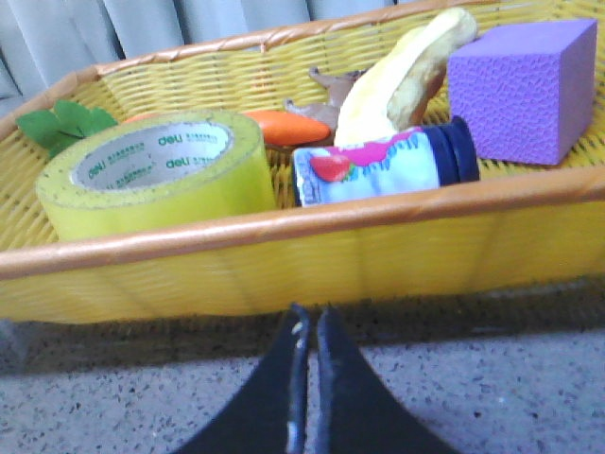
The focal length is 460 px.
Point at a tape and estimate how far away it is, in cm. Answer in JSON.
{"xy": [171, 169], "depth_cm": 28.5}
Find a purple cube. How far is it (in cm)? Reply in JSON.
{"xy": [522, 82], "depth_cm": 23.9}
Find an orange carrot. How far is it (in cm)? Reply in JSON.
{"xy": [285, 128], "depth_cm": 30.7}
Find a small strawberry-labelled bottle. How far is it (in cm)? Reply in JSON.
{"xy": [423, 158], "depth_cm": 19.9}
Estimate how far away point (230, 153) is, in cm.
22.2
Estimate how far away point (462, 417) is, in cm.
15.3
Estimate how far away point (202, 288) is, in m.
0.169
